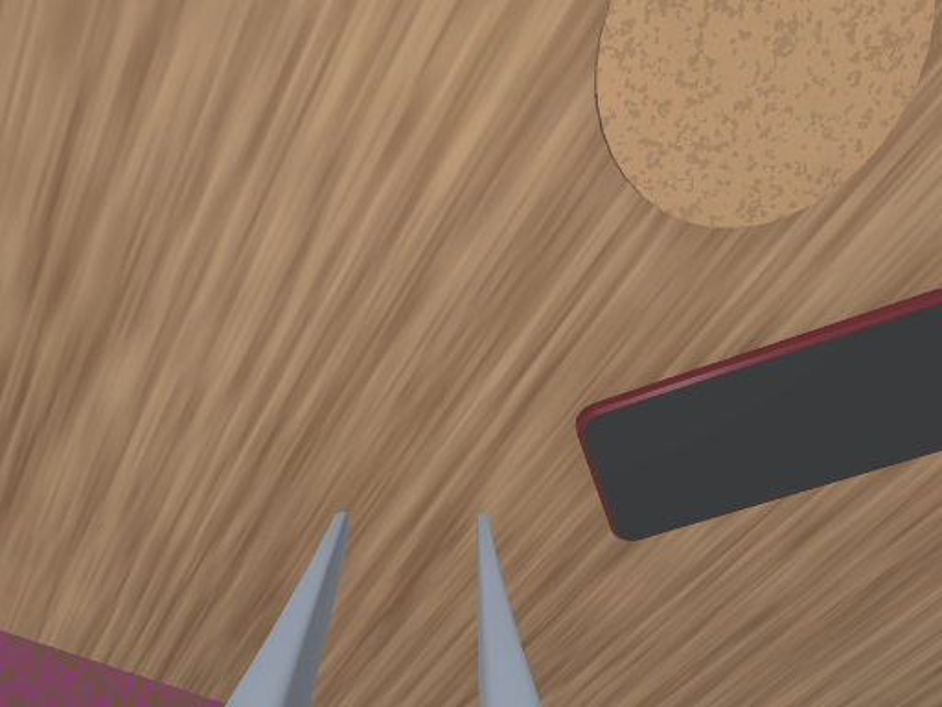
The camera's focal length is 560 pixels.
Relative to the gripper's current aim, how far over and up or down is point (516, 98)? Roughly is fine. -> right 1 inch and up 4 inches
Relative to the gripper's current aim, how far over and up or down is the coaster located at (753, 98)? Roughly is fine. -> right 4 inches and up 4 inches
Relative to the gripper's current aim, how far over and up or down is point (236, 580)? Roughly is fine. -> left 4 inches and down 5 inches
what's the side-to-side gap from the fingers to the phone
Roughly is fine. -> right 5 inches
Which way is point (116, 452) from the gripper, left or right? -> left
